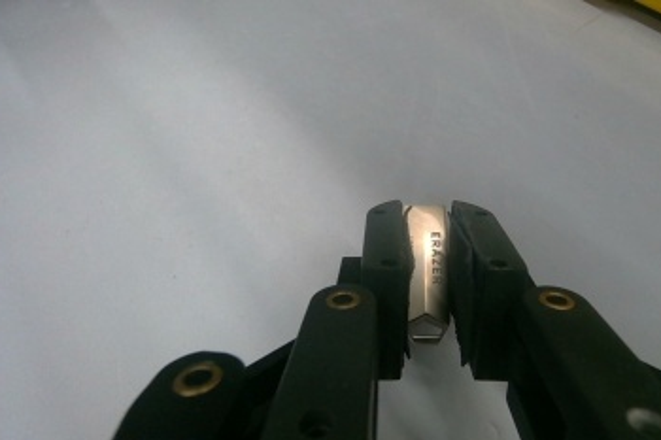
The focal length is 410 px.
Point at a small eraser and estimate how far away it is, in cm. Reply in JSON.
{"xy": [429, 270], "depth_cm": 9.3}
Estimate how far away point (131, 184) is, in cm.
13.5
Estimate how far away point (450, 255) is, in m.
0.09
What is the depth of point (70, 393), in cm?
10.1
